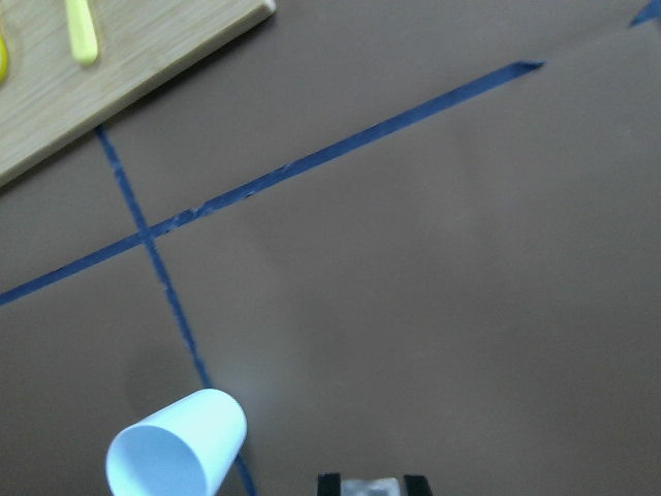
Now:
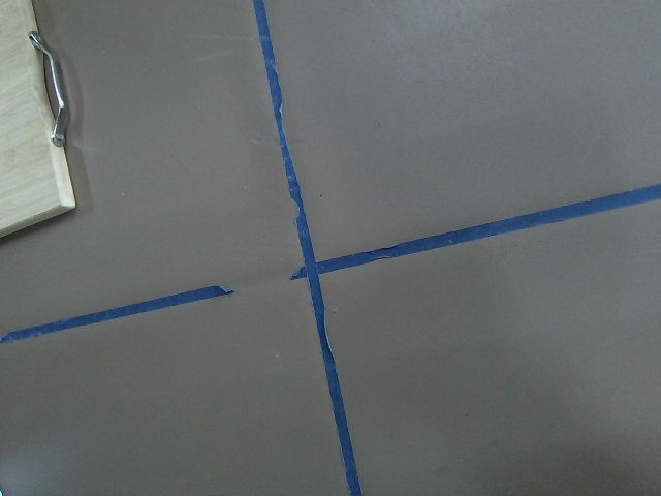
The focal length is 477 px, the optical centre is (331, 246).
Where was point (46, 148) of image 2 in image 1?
out of view
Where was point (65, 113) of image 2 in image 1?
out of view
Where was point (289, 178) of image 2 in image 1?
out of view
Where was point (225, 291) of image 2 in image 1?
[532, 66]
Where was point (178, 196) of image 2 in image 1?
out of view
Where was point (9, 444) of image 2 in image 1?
[231, 344]
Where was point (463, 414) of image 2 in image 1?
out of view
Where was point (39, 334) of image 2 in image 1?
[252, 193]
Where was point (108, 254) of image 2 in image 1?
[340, 62]
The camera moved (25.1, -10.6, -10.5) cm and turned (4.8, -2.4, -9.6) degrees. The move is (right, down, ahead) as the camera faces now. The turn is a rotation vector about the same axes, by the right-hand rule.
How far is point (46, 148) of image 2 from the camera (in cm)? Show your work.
Match in image 1: out of view, so can't triangulate
Depth ≈ 45.5 cm
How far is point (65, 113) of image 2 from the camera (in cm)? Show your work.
Match in image 1: out of view, so can't triangulate
Depth ≈ 46.7 cm
